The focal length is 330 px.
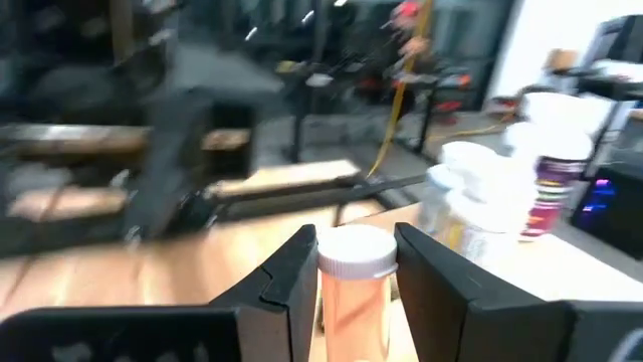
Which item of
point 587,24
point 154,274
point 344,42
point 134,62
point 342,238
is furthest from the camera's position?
point 587,24

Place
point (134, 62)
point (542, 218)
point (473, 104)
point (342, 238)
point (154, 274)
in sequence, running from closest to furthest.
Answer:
point (342, 238) < point (134, 62) < point (542, 218) < point (154, 274) < point (473, 104)

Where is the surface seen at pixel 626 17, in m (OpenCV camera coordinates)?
(2.119, -1.163, 2.305)

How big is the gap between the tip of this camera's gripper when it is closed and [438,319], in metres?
0.043

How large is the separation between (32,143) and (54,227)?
0.356 metres

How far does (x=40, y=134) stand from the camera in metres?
0.156

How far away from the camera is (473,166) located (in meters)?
0.220

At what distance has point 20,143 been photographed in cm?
15.6

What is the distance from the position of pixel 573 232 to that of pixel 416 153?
56.00 inches

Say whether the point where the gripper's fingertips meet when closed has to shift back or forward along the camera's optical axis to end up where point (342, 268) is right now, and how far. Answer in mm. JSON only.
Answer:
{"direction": "back", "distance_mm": 20}

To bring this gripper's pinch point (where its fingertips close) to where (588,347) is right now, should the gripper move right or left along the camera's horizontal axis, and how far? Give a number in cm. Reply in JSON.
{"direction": "right", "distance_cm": 1.9}

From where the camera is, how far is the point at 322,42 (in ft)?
11.305

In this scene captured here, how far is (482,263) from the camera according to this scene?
0.225 meters

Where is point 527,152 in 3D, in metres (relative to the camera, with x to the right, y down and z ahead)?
(0.169, -0.024, 0.274)

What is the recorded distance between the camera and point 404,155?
3.147 metres

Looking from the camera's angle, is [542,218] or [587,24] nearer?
[542,218]

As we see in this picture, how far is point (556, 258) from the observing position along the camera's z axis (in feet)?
0.938

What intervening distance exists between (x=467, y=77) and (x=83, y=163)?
3.115m

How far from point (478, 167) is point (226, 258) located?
1.155ft

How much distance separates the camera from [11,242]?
403 mm

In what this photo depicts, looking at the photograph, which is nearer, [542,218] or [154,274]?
[542,218]

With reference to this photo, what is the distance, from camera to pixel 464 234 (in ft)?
0.729

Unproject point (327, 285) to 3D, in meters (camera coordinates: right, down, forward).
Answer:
(0.000, 0.030, 0.095)

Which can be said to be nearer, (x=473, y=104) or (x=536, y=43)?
(x=536, y=43)

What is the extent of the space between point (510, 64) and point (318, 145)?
98.10 inches

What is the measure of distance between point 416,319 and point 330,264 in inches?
1.03

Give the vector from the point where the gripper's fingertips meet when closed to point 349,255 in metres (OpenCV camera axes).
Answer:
(-0.005, 0.002, -0.019)
